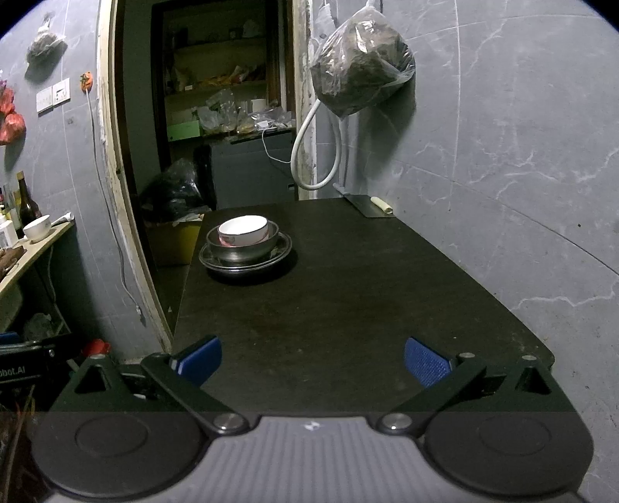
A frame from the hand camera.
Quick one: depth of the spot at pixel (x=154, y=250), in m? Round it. 1.78 meters
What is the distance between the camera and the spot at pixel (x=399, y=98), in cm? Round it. 55 centimeters
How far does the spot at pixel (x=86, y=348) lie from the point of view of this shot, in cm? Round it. 94 centimeters
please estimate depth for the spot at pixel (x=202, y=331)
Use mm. 346 millimeters
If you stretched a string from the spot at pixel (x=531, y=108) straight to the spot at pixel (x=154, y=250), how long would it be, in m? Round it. 2.08 meters
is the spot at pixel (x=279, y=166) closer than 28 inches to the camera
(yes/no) no
